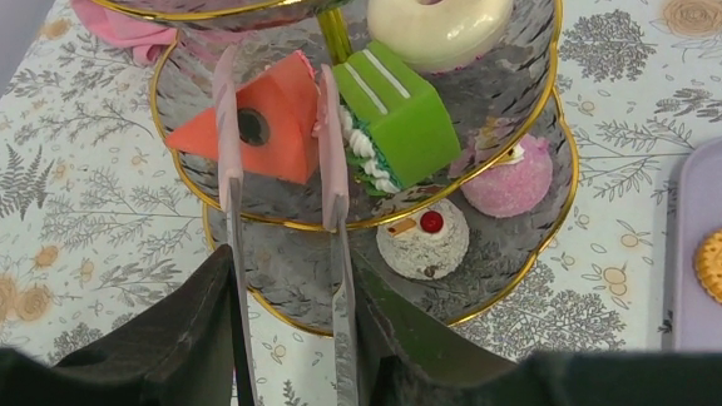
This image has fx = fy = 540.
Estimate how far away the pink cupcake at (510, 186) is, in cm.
30.9
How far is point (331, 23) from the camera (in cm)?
24.4
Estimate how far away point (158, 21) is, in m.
0.151
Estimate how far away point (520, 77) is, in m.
0.221
